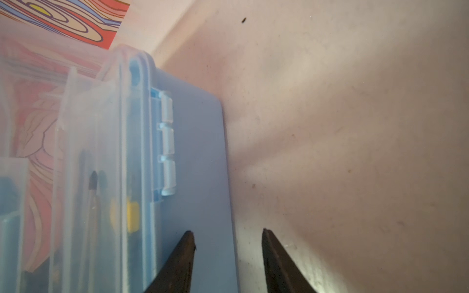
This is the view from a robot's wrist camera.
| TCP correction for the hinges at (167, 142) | Left: 33 mm and up: 46 mm. |
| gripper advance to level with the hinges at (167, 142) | 27 mm. |
